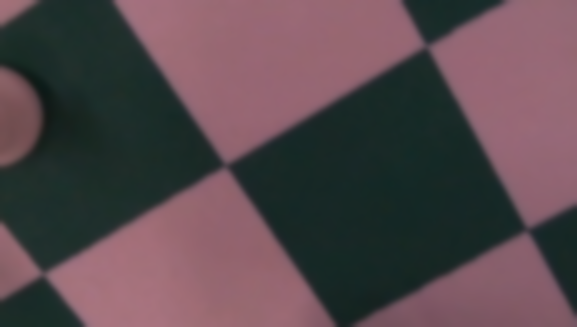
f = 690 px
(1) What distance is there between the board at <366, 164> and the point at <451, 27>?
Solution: 0.025 m
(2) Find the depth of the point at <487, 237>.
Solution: 0.117 m
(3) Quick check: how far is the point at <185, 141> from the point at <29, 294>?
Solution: 0.039 m
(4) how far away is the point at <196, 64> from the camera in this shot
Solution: 0.106 m
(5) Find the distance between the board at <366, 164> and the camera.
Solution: 0.112 m
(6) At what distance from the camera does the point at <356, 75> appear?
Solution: 0.108 m
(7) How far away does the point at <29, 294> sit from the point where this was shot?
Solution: 0.118 m
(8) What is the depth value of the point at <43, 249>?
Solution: 0.115 m
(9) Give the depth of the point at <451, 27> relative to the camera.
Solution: 0.105 m
